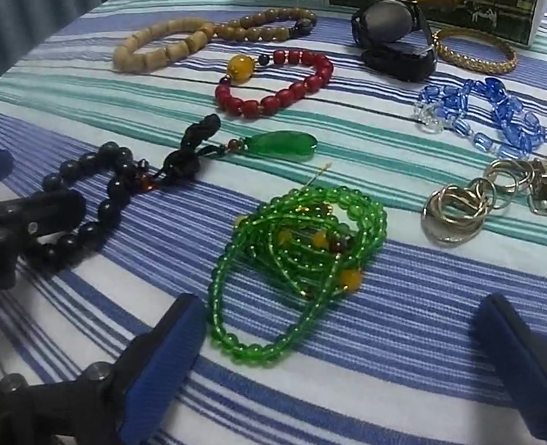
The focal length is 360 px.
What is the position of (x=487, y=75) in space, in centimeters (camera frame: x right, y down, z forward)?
(14.0, -9.8, 19.1)

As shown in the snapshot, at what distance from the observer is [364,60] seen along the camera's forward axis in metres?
0.21

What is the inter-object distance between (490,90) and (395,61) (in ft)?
0.20

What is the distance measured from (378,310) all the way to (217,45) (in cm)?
23.6

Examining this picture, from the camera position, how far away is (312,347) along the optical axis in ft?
0.36

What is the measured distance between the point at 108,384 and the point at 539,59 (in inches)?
12.73

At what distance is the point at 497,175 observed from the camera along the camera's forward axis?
138 millimetres

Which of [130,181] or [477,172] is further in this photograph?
[130,181]

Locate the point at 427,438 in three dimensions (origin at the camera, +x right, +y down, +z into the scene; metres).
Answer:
(0.042, 0.067, 0.085)

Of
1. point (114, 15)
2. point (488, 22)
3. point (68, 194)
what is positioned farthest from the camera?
point (114, 15)

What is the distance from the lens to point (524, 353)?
71 millimetres

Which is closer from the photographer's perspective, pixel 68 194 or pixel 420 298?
pixel 420 298

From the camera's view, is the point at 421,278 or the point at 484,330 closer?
the point at 484,330

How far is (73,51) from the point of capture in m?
0.32

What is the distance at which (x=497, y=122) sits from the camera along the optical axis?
0.525 feet

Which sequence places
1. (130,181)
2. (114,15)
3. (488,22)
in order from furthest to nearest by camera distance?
1. (114,15)
2. (488,22)
3. (130,181)

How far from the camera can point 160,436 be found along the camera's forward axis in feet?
0.32

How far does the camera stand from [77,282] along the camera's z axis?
0.14 m

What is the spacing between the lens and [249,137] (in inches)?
6.67

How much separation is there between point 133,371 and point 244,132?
13.4 cm

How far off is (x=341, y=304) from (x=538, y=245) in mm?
84

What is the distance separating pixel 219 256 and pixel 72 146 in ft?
0.47

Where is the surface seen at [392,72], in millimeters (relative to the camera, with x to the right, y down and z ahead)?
(71, -92, 195)
